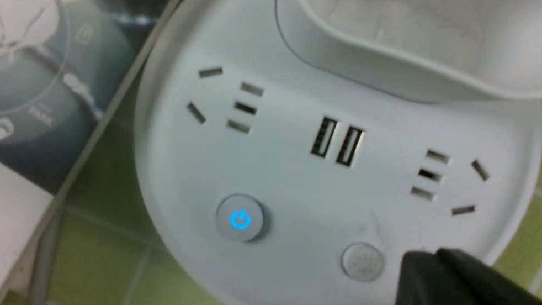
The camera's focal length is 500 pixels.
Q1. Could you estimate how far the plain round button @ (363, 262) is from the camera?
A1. about 0.19 m

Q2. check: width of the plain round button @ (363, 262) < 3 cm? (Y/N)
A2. Y

